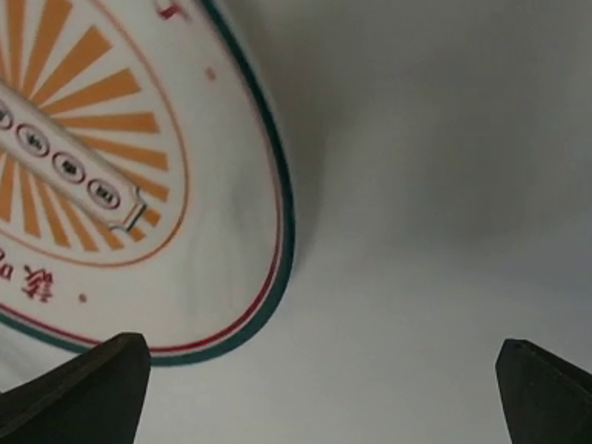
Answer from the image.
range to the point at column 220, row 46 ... 6.4in.
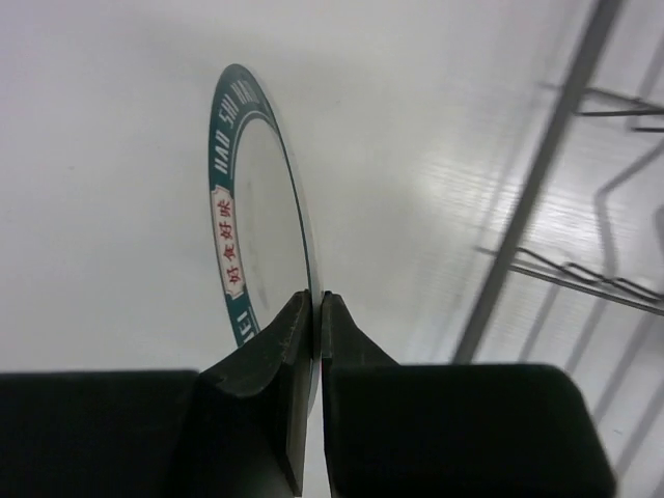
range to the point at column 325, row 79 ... 10.3in.
